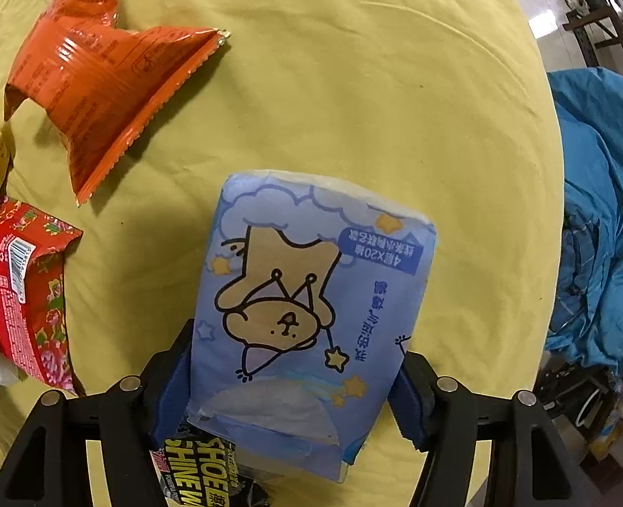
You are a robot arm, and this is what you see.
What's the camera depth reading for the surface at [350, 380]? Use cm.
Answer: Approx. 7.9 cm.
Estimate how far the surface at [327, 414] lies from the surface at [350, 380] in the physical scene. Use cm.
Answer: Approx. 1.4 cm.
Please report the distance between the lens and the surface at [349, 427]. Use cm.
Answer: Approx. 8.1 cm.
